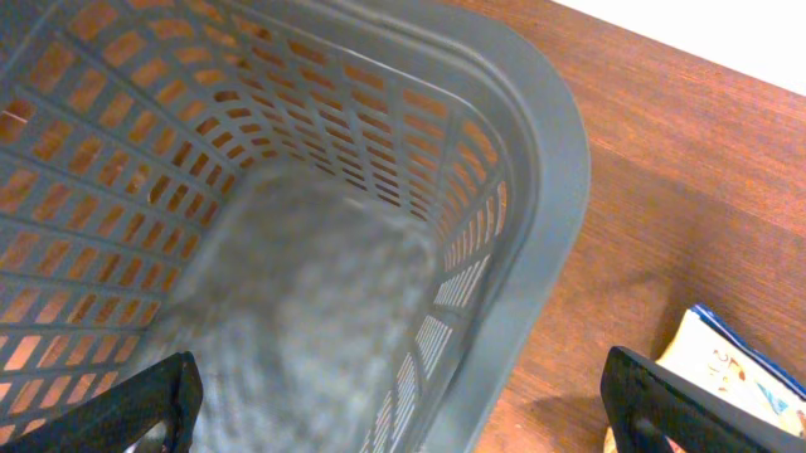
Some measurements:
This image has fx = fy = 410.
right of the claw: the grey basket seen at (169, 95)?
No

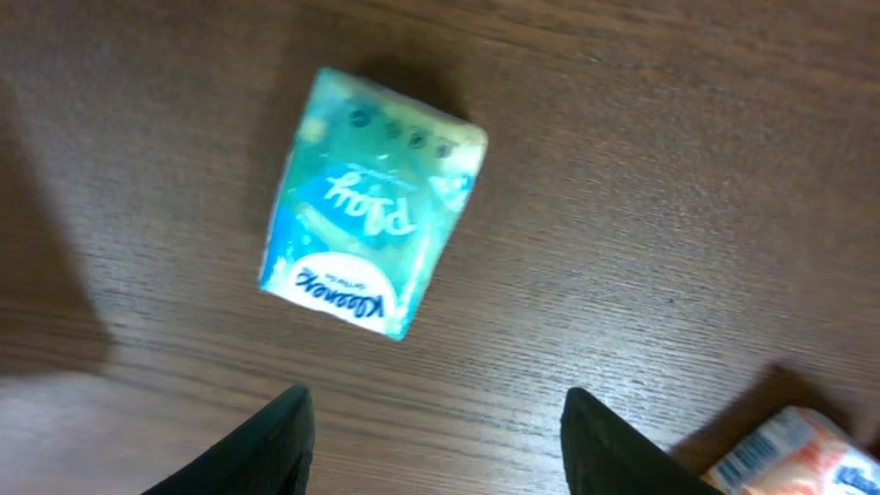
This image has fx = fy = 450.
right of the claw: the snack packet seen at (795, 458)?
Yes

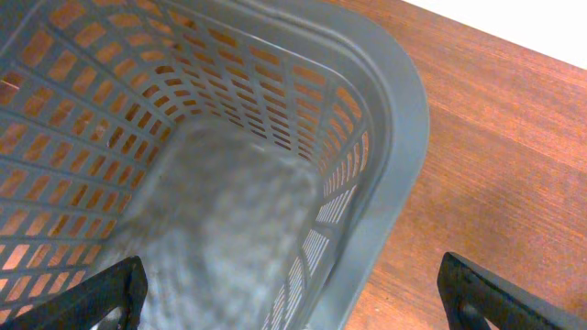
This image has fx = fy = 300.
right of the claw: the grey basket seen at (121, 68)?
No

